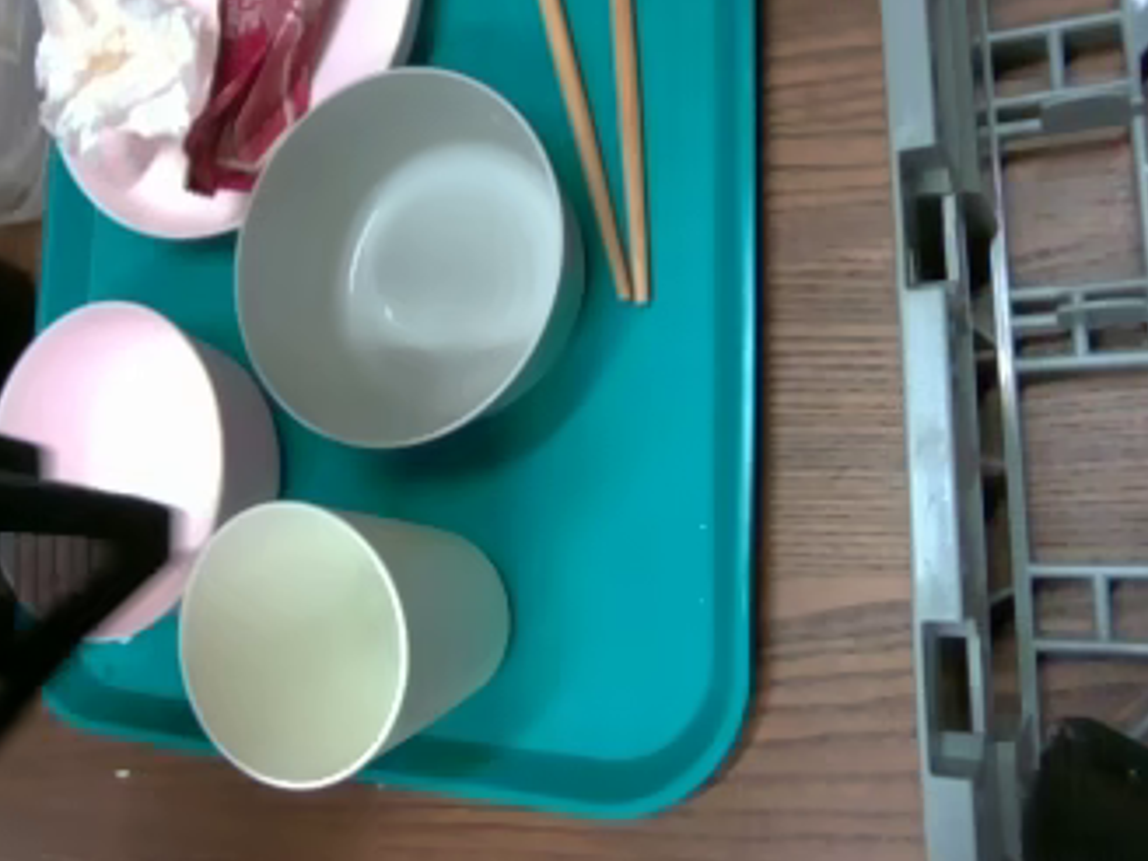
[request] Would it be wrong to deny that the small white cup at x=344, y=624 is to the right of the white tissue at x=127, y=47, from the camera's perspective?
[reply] Yes.
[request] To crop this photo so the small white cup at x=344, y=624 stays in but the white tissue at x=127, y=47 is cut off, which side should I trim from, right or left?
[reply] Left.
